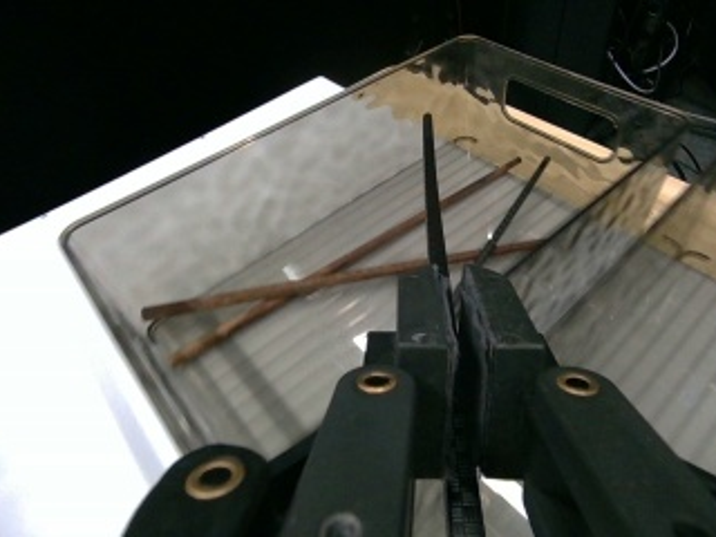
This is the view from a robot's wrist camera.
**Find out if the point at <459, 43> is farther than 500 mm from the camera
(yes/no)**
No

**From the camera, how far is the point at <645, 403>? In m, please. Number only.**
0.21

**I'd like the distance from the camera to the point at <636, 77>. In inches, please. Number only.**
51

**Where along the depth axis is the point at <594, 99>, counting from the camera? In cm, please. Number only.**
26

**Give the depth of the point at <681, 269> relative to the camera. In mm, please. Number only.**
254

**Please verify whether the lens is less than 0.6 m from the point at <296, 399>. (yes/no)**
Yes

